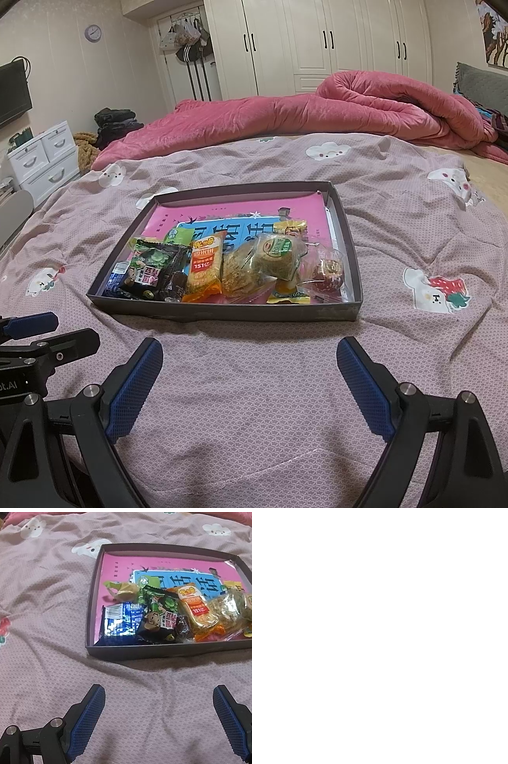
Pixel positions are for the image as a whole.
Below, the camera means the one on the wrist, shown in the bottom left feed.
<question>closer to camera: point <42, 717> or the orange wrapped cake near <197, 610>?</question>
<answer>point <42, 717></answer>
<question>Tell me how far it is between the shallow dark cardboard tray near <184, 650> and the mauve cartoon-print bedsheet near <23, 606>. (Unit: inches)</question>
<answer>10.3</answer>
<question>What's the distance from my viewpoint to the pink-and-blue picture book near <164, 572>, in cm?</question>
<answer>29.4</answer>
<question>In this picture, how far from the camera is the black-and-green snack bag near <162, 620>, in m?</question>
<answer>0.182</answer>
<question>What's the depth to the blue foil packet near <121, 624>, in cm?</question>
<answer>20.2</answer>
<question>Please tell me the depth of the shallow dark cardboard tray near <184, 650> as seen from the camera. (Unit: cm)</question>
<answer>19.1</answer>
